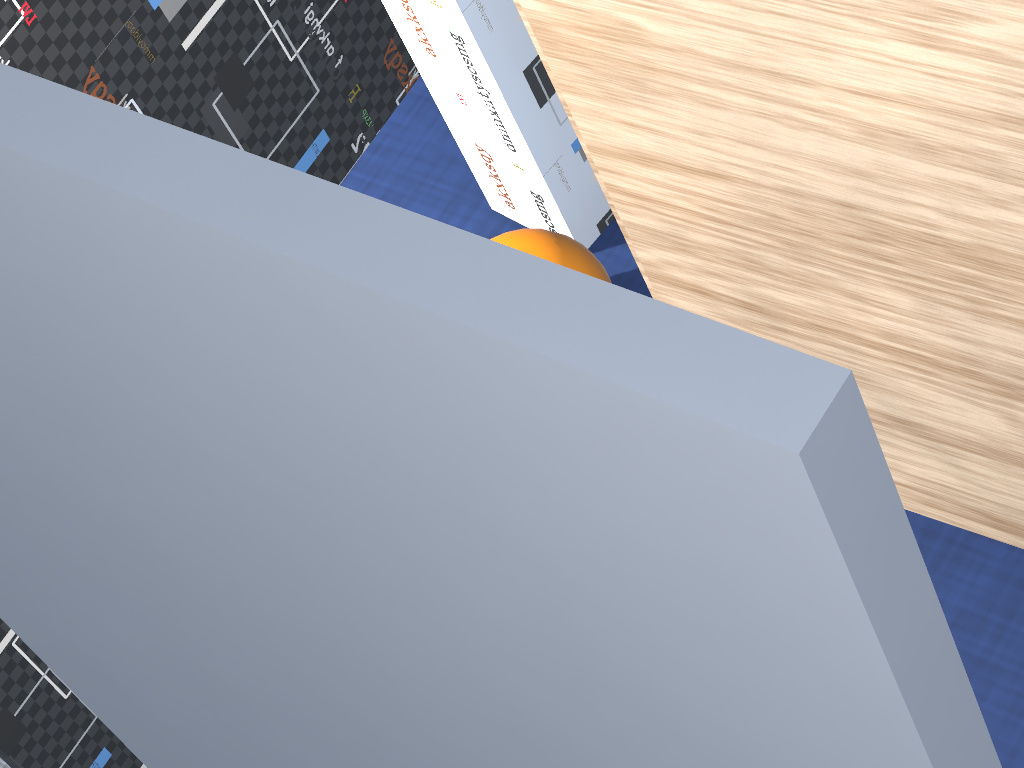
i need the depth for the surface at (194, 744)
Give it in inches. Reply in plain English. Looks like 44.3 in.
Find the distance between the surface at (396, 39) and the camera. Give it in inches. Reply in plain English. Roughly 63.8 in.
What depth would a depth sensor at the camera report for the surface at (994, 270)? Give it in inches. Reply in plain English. I'd estimate 32.7 in.
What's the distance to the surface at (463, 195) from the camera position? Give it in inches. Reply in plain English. The surface at (463, 195) sits about 46.8 in away.
